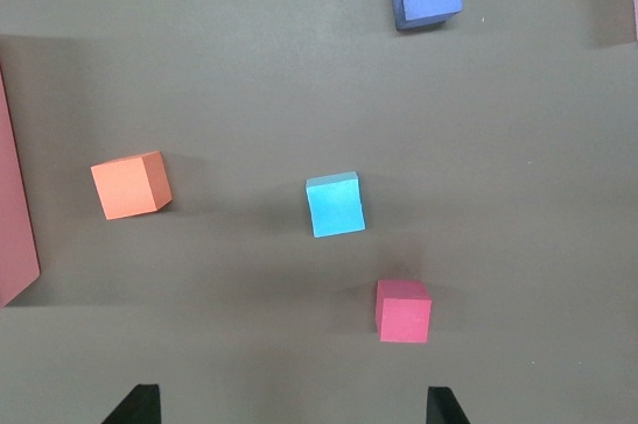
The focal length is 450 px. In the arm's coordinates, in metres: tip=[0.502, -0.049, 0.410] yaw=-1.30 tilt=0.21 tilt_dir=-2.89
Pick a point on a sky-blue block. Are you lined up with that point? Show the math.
Sky-blue block: at (335, 200)
Where the gripper would land: (315, 188)
Error right in the picture: about 0.022 m
Error up in the picture: about -0.015 m
Picture right, in the arm's axes = (cos(yaw), sin(yaw)) = (cos(-1.30), sin(-1.30)) = (0.267, -0.964)
Picture up, in the arm's axes = (-sin(yaw), cos(yaw)) = (0.964, 0.267)
Move = error right * picture right + error up * picture up = 0.022 * (0.267, -0.964) + (-0.015) * (0.964, 0.267) = (-0.009, -0.025) m
New position = tip + move = (0.502, -0.049) + (-0.009, -0.025) = (0.493, -0.074) m
Length of the move = sqrt((-0.009)^2 + (-0.025)^2) = 0.027 m
Lined up (within 0.02 m)? 0.027 >= 0.02, so no
